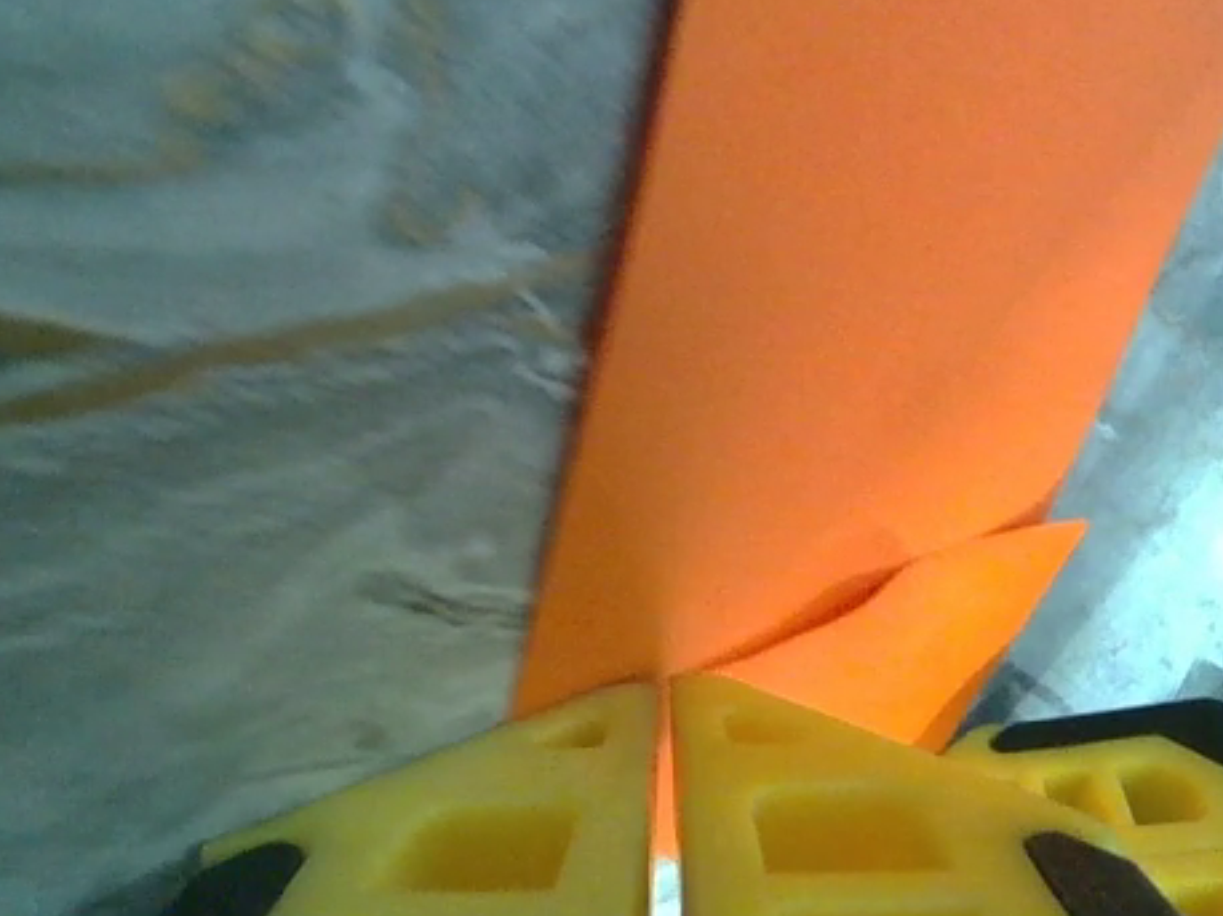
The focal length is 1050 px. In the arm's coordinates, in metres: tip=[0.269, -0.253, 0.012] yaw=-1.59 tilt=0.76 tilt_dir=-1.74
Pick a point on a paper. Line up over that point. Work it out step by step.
Paper: pixel (946, 177)
Spot straight below the gripper: (635, 716)
Gap right in the image ≈ 0.035 m
Gap up in the image ≈ 0.043 m
Image right, in the arm's axes = (cos(yaw), sin(yaw)) = (cos(-1.59), sin(-1.59)) = (-0.019, -1.000)
Image up, in the arm's axes = (-sin(yaw), cos(yaw)) = (1.000, -0.019)
Move = gap right * image right + gap up * image up = 0.035 * (-0.019, -1.000) + 0.043 * (1.000, -0.019) = (0.042, -0.036) m
Target = tip + move = (0.269, -0.253) + (0.042, -0.036) = (0.311, -0.289) m
Length of the move = sqrt(0.042^2 + (-0.036)^2) = 0.055 m
Lined up already (within 0.02 m)? 0.055 >= 0.02, so no
